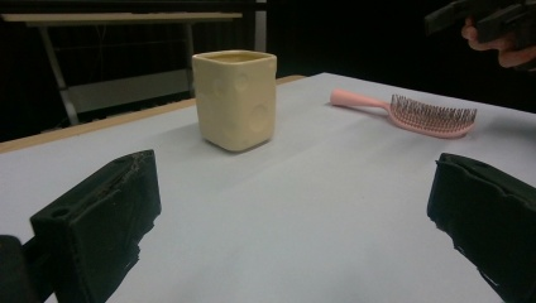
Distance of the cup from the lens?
approximately 30.5 cm
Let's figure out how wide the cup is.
approximately 9.9 cm
